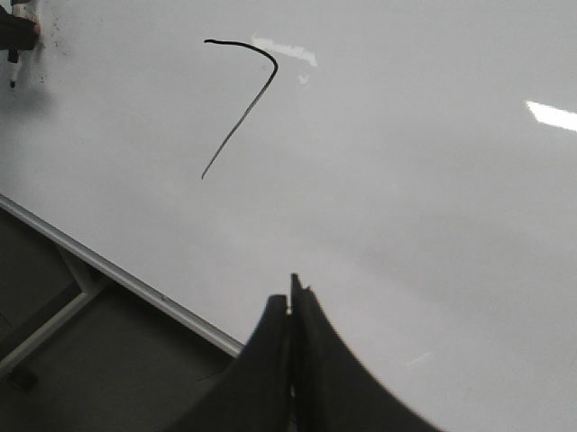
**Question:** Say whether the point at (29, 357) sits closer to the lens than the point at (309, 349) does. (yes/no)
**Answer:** No

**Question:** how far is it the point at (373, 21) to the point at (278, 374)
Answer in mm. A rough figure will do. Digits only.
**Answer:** 330

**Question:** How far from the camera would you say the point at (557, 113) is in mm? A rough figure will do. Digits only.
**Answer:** 295

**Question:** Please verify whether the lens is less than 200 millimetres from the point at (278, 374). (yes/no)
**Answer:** Yes

